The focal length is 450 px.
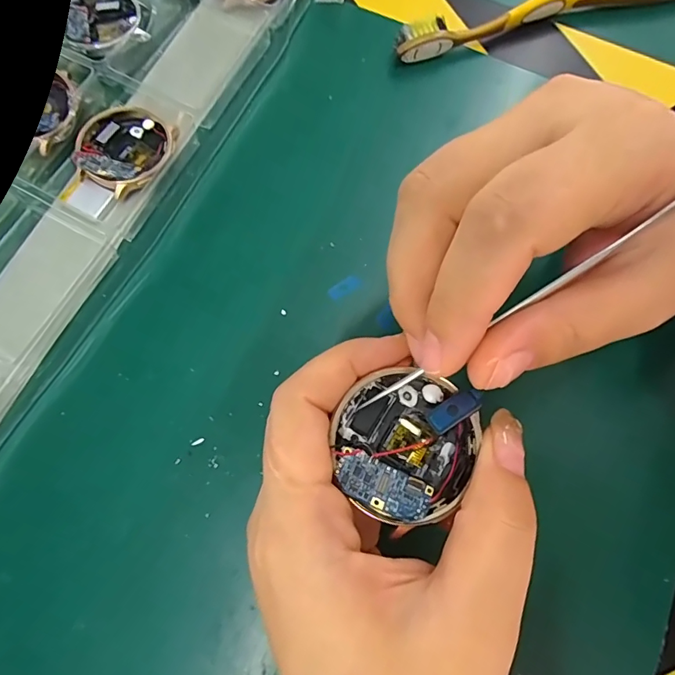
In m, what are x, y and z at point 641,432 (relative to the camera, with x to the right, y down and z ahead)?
(0.140, 0.044, 0.208)

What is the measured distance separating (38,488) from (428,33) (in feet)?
0.938

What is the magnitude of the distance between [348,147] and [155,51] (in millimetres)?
121

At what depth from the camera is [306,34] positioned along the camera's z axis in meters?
0.248

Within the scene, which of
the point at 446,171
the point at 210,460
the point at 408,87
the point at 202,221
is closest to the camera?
the point at 446,171

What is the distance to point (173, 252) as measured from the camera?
8.48 inches

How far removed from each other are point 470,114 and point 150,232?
17.6 centimetres

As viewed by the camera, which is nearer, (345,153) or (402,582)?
(402,582)

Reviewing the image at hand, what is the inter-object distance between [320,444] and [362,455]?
0.050 ft

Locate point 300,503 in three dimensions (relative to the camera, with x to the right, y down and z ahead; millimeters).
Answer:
(-9, 42, 115)

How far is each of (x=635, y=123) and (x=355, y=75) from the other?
0.182m

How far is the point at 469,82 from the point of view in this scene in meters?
0.248

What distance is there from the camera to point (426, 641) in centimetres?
10.6

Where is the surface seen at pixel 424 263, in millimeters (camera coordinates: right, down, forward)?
(23, -20, 119)

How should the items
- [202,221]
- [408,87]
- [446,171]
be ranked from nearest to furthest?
1. [446,171]
2. [202,221]
3. [408,87]

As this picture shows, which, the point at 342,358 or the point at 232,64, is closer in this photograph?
the point at 342,358

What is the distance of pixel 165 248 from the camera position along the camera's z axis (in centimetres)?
21.6

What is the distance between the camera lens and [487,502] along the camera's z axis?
116mm

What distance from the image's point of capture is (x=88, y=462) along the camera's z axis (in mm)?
192

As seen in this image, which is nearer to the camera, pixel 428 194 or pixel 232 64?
pixel 428 194

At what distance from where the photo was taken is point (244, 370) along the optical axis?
0.663 feet

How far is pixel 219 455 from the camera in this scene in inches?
7.58

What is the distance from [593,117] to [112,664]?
24.1 centimetres
